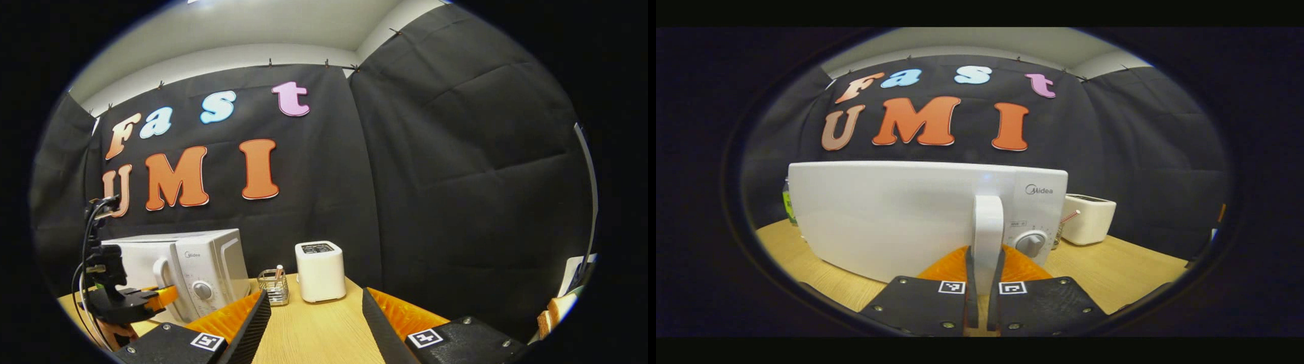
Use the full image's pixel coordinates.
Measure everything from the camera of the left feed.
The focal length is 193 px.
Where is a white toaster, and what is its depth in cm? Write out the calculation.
Location: (320, 272)
Opposite edges: (297, 273), (344, 269)
Size in pixels = √((344 − 297)² + (273 − 269)²) = 47 px
Real size ≈ 12.2 cm
Depth = focal length × real size / size in pixels = 193 × 12.2 / 47 = 50.1 cm
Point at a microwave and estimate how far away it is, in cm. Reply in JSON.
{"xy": [190, 268], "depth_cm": 30.6}
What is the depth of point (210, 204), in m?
0.732
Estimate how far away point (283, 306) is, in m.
0.472
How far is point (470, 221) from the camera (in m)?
0.471
